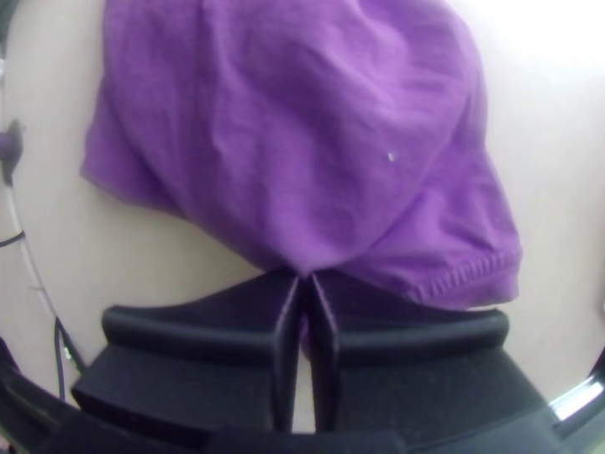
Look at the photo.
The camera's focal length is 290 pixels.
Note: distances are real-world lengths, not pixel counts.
Going straight from pixel (201, 118) to pixel (202, 79) covers 18mm.
Comparing pixel (201, 118) with pixel (117, 241), the object at greater depth is pixel (117, 241).
Pixel (202, 79) sits 105mm from the camera.
From the viewpoint of this photo, pixel (131, 102) is 110mm away.
Pixel (159, 101) appears at a camera distance of 109mm.
Relative to the camera, pixel (417, 248) sits at a depth of 109mm.
In this image, the depth of pixel (407, 77) is roughly 107mm.
